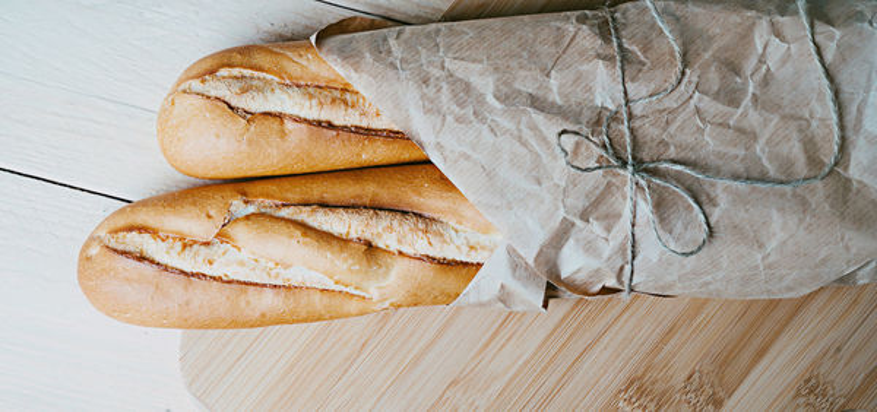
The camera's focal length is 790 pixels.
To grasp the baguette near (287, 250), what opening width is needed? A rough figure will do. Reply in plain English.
68 mm or so.
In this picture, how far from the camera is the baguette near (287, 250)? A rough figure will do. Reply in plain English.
About 372 mm.
